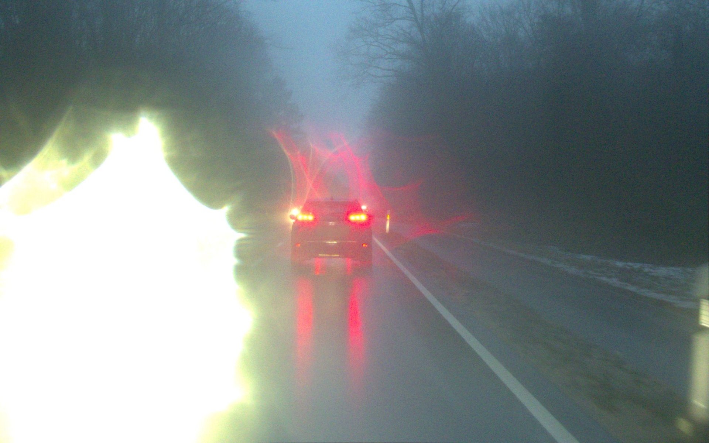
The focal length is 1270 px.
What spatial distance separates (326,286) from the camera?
85.4 ft

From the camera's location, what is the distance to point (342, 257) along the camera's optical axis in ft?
85.7

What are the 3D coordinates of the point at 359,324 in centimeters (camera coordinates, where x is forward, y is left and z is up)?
(2613, -16, -220)

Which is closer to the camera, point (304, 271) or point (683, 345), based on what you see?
point (683, 345)

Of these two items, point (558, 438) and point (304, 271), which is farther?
point (304, 271)

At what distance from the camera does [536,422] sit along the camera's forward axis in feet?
29.8

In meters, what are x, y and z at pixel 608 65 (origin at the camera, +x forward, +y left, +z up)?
(44.66, -9.05, 5.32)

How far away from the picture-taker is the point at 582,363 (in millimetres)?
12067

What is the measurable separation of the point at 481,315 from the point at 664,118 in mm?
28835

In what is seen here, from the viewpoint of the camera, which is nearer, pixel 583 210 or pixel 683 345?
pixel 683 345

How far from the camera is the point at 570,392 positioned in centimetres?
1068

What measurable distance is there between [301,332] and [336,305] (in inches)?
36.2

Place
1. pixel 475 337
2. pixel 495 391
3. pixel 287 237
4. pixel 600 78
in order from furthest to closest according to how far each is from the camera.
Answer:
pixel 600 78, pixel 287 237, pixel 475 337, pixel 495 391

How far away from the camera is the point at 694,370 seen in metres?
8.36

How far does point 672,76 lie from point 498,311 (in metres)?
28.8

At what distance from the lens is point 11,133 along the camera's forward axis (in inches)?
1571

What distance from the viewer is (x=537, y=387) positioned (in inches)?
385

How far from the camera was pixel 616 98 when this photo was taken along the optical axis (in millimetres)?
45098

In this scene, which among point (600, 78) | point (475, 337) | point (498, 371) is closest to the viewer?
point (498, 371)

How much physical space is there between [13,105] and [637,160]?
22723mm

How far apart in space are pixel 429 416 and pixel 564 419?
0.95 metres

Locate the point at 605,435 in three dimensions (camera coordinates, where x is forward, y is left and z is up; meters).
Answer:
(8.64, -1.73, -1.48)

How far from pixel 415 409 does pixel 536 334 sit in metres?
5.51
